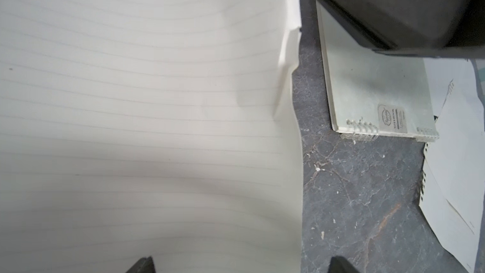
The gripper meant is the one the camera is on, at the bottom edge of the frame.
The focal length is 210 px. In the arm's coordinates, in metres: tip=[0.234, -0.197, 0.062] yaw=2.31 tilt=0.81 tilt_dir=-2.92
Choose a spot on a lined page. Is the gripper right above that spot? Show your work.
Lined page: at (115, 137)
Going straight down, the gripper lands at: (202, 249)
Error right in the image ~ -0.056 m
Error up in the image ~ 0.063 m
Image right, in the arm's axes = (cos(yaw), sin(yaw)) = (cos(2.31), sin(2.31)) = (-0.674, 0.739)
Image up, in the arm's axes = (-sin(yaw), cos(yaw)) = (-0.739, -0.674)
Move = error right * image right + error up * image up = -0.056 * (-0.674, 0.739) + 0.063 * (-0.739, -0.674) = (-0.009, -0.084) m
Target = tip + move = (0.234, -0.197) + (-0.009, -0.084) = (0.225, -0.281) m
Distance to move = sqrt((-0.009)**2 + (-0.084)**2) = 0.084 m
Lined up (within 0.02 m)? 0.084 >= 0.02, so no
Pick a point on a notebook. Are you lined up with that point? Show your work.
Notebook: at (379, 103)
Going straight down, the gripper lands at: (202, 249)
Error right in the image ~ 0.206 m
Error up in the image ~ 0.133 m
Image right, in the arm's axes = (cos(yaw), sin(yaw)) = (cos(2.31), sin(2.31)) = (-0.674, 0.739)
Image up, in the arm's axes = (-sin(yaw), cos(yaw)) = (-0.739, -0.674)
Move = error right * image right + error up * image up = 0.206 * (-0.674, 0.739) + 0.133 * (-0.739, -0.674) = (-0.237, 0.063) m
Target = tip + move = (0.234, -0.197) + (-0.237, 0.063) = (-0.003, -0.134) m
Distance to move = sqrt((-0.237)**2 + 0.063**2) = 0.245 m
Lined up (within 0.02 m)? 0.245 >= 0.02, so no
